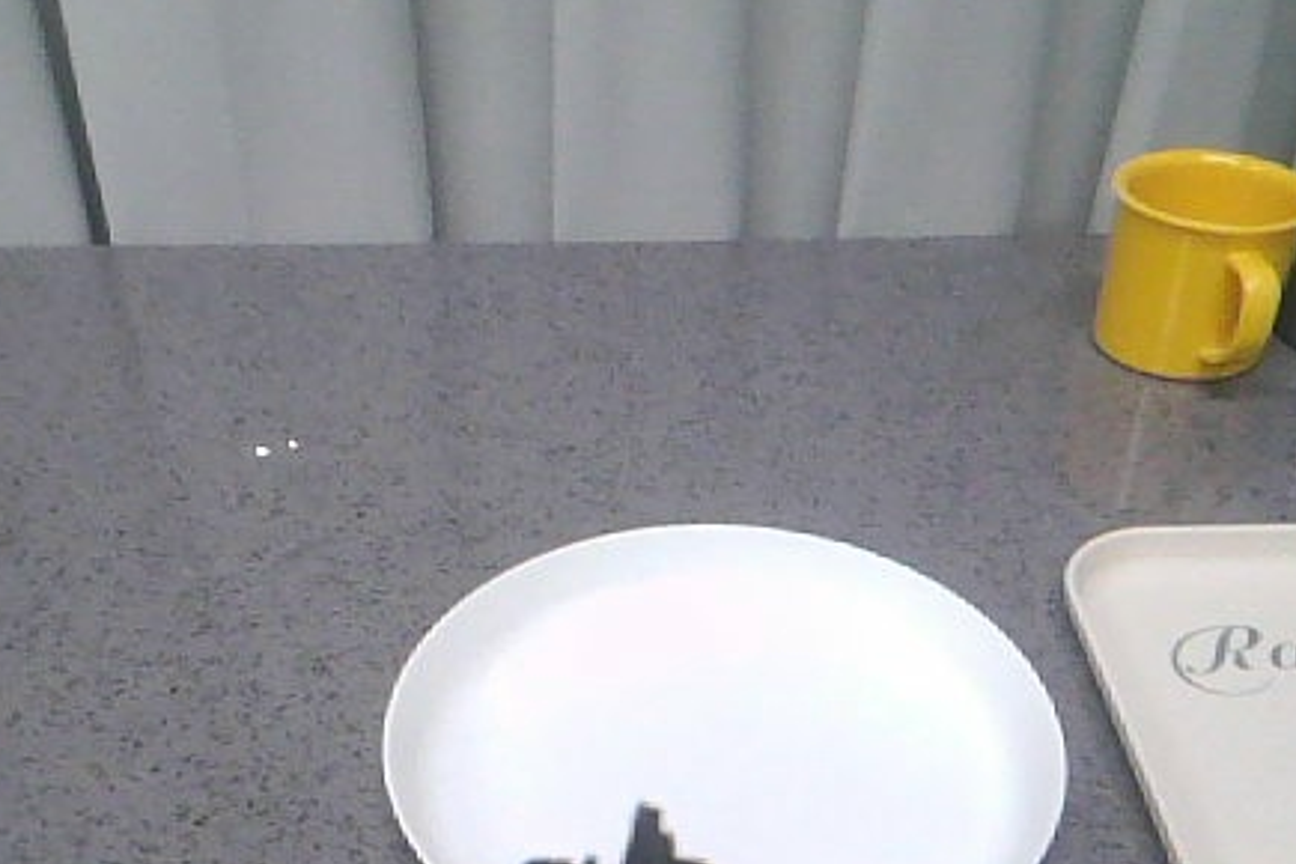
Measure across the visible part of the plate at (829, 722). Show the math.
Real size ≈ 18.3 cm
Edge pixels: (407, 667), (1051, 827)
Size in pixels = √((1051 − 407)² + (827 − 667)²) = 664 px
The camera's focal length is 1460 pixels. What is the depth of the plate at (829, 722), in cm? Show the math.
Depth = focal length × real size / size in pixels = 1460 × 18.3 / 664 = 40.2 cm
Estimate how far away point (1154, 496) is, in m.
0.522
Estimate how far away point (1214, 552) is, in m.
0.482
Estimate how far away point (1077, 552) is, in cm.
47.3
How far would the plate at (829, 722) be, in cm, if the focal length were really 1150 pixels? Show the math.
Depth = focal length × real size / size in pixels = 1150 × 18.3 / 664 = 31.7 cm
